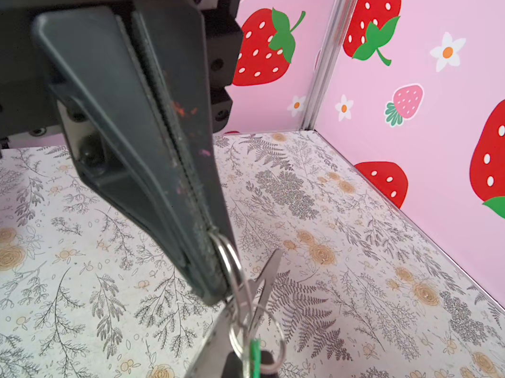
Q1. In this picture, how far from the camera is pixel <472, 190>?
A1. 58.1cm.

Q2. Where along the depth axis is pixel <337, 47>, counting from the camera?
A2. 82.0cm.

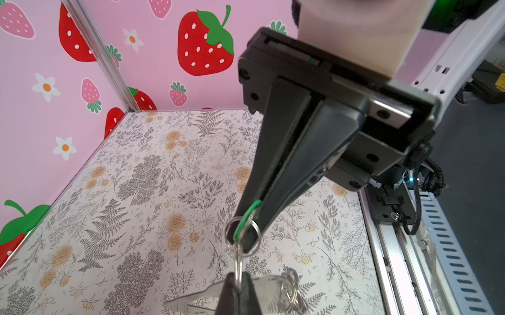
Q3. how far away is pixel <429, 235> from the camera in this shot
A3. 37.4cm.

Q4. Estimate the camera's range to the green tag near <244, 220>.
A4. 9.7cm.

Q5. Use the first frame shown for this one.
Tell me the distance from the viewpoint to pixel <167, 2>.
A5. 9.5cm.

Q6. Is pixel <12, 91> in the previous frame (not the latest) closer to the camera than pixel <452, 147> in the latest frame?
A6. Yes.

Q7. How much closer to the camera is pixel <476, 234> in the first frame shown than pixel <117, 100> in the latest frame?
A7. 15.6cm.

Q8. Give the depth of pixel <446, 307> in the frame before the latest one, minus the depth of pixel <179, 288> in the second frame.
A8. 15.3cm.

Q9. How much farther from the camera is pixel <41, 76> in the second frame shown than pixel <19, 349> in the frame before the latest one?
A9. 15.9cm.

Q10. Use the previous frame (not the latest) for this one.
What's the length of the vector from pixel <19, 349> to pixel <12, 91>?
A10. 35.2cm.

